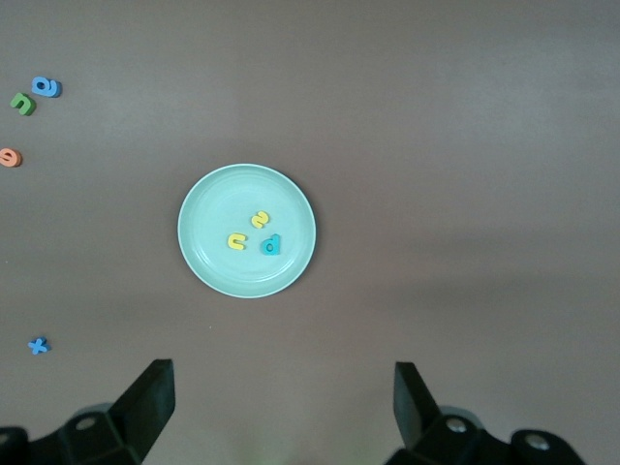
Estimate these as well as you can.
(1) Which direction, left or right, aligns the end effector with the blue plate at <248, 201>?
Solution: Left, no doubt.
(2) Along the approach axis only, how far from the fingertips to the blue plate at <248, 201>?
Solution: Around 0.40 m forward.
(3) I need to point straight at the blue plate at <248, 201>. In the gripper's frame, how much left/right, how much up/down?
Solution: Move the gripper 0.08 m left and 0.06 m up.
